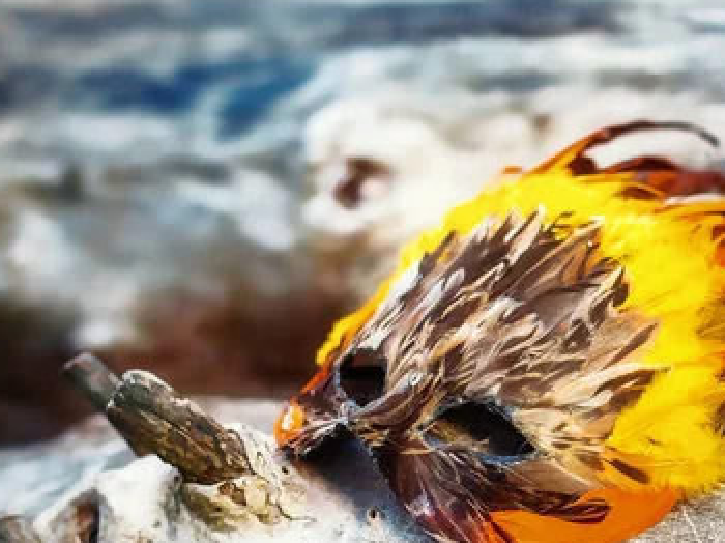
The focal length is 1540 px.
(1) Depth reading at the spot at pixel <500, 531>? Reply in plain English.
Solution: Roughly 613 millimeters from the viewpoint.
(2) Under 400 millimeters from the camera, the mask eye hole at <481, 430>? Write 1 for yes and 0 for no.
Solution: 0
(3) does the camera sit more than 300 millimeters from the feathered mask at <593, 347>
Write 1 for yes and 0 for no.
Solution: 1
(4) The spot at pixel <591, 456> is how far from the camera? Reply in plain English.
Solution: Looks like 608 millimeters.
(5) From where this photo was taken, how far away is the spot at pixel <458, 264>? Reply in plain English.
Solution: Roughly 657 millimeters.
